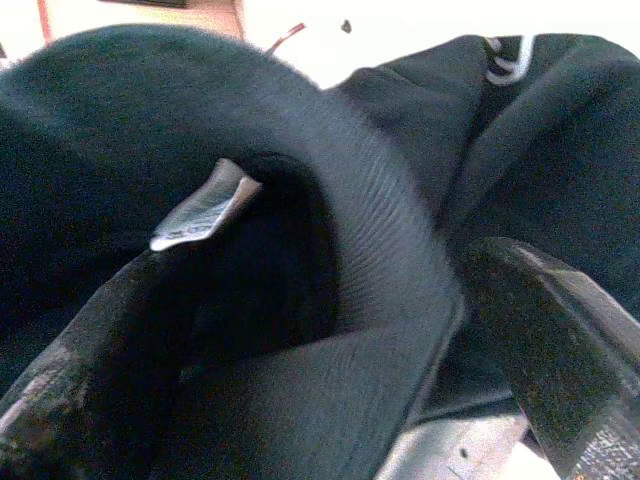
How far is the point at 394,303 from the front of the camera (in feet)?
0.216

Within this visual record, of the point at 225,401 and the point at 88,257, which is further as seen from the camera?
the point at 88,257

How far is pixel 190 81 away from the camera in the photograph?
0.070 meters

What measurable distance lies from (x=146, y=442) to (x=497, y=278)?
0.072 meters

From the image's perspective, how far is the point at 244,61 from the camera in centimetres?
6.5

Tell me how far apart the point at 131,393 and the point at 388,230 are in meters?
0.048

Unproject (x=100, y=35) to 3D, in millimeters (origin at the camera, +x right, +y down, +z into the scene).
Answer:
(-35, -32, 64)

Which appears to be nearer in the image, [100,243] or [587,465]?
[587,465]

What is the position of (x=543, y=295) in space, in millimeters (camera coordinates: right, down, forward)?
(38, 10, 69)

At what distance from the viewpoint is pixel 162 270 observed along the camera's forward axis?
7.7cm

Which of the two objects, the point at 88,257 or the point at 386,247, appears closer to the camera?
the point at 386,247

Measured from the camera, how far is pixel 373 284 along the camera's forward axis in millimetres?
69

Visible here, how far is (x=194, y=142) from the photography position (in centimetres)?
8.1

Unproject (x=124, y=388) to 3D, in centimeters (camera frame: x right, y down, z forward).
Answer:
(-3.0, 2.3, 6.1)

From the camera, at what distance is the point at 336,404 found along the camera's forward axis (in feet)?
0.199

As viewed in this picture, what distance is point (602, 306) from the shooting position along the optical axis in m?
0.063

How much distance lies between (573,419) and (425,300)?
2.8 cm

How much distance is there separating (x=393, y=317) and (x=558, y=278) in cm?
2.9

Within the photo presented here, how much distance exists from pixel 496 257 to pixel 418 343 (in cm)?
3.3

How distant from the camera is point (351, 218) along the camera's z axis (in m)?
0.069
